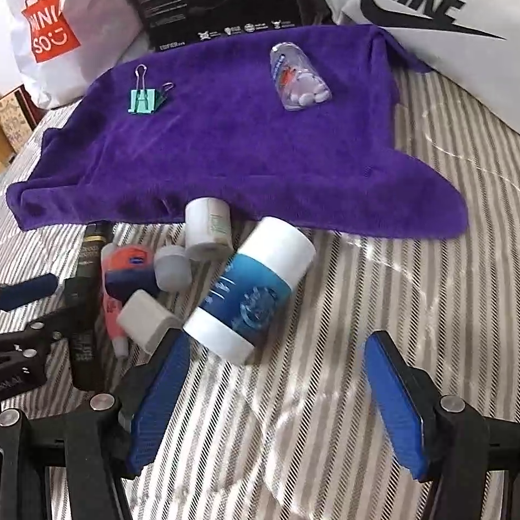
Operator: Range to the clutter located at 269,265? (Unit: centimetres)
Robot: 16.6
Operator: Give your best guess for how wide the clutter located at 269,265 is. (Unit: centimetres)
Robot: 3.2
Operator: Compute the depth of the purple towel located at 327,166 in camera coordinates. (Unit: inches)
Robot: 8.9
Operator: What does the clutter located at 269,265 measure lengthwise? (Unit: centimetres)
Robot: 7.4
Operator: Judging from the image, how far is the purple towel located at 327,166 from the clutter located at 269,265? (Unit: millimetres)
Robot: 96
